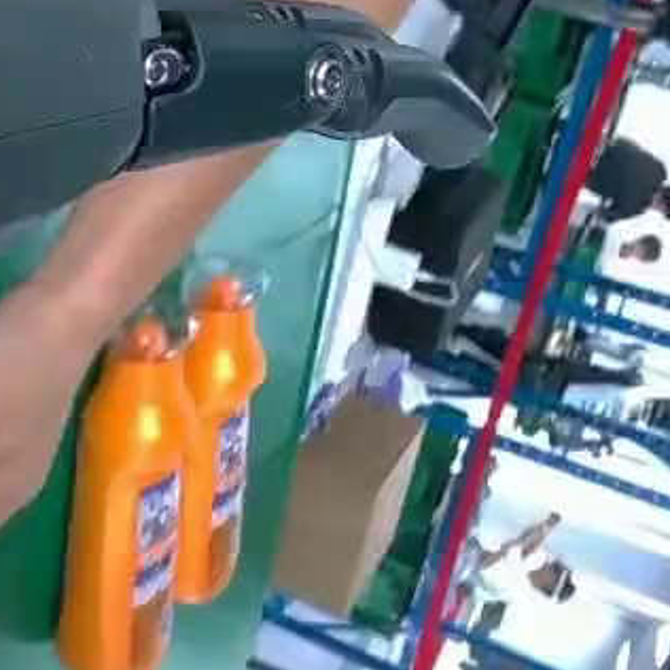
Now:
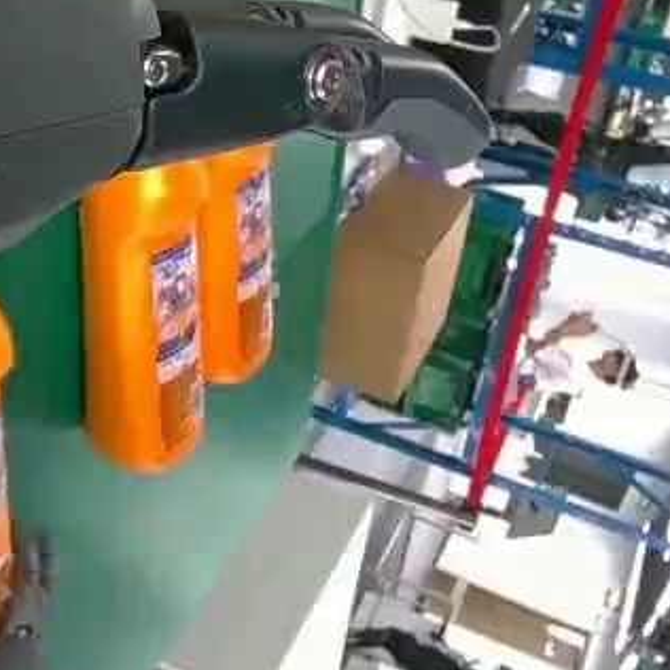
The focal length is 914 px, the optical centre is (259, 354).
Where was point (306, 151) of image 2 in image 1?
[279, 387]
